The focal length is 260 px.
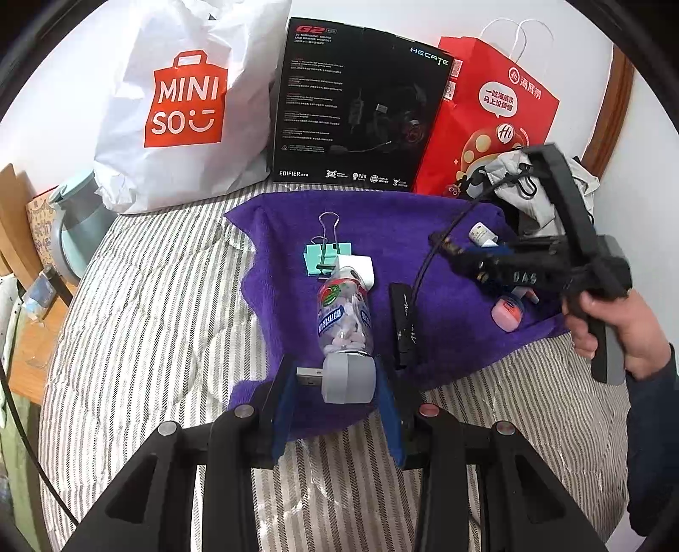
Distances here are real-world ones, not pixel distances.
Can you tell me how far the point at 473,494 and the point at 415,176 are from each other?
39.3cm

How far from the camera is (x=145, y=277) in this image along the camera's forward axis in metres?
0.205

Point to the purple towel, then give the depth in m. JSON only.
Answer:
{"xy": [382, 221], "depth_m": 0.292}

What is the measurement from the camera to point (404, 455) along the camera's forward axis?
0.208 feet

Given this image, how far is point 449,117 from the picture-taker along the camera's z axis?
26.5cm

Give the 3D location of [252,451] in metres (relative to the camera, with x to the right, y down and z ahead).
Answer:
(-0.024, 0.046, 0.064)

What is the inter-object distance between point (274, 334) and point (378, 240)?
6.69 inches

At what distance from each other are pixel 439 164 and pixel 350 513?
16.07 inches

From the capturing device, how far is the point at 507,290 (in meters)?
0.241

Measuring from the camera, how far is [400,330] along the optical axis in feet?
0.634

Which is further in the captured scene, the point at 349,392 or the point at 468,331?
the point at 468,331

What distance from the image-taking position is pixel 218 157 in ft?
0.767

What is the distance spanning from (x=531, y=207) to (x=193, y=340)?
424 mm

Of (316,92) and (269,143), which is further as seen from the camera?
(269,143)

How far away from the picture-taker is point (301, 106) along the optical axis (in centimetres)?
25.3

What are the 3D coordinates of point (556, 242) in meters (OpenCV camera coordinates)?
(0.212, -0.051, 0.178)

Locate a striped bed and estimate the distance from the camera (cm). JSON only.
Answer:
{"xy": [161, 306], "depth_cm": 19.0}

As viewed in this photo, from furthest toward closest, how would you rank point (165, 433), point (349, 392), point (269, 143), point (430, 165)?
1. point (430, 165)
2. point (269, 143)
3. point (349, 392)
4. point (165, 433)

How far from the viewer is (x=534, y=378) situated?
197 mm
